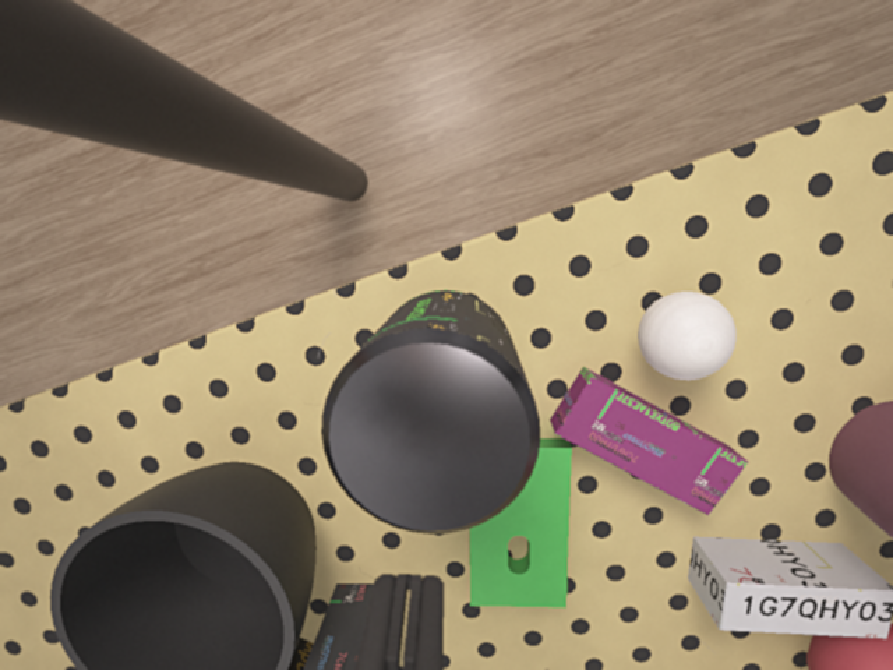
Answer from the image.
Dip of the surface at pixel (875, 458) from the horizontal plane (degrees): 86 degrees
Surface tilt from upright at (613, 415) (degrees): 90 degrees
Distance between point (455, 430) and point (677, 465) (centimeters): 15 cm
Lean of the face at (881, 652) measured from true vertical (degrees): 16 degrees
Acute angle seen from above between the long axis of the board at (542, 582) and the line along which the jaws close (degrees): 88 degrees
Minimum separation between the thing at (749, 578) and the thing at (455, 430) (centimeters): 14 cm
